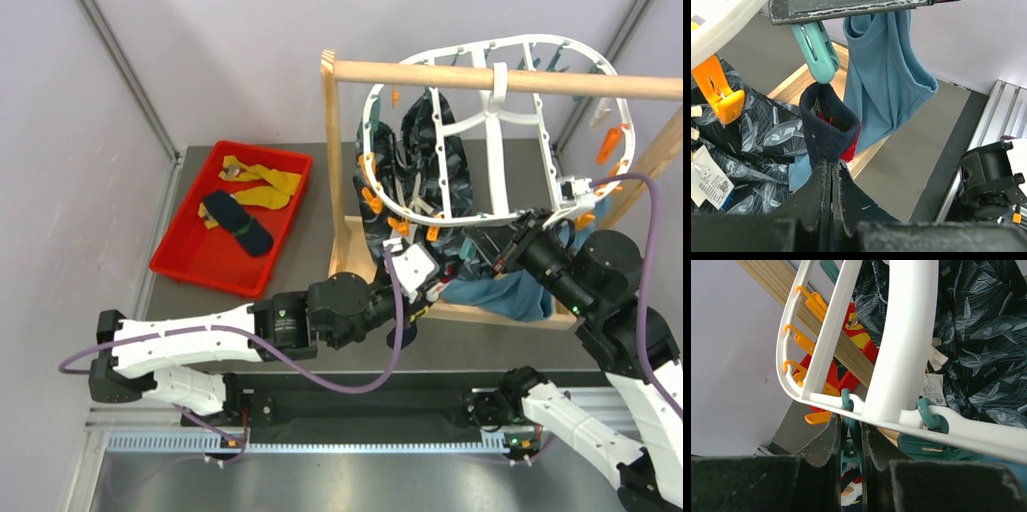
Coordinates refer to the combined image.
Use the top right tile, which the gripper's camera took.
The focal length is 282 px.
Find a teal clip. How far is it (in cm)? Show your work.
Location: (816, 47)
Edge pixels: (805, 23), (831, 80)
Apparent size = sqrt((831 - 805)^2 + (80 - 23)^2) = 63 px
Real size: about 3.4 cm
Distance = focal length * real size / apparent size = 282 * 3.4 / 63 = 15.2 cm
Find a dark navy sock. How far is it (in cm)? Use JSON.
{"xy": [825, 124], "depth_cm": 14.5}
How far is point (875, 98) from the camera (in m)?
0.417
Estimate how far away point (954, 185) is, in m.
0.495
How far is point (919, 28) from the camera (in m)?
0.629
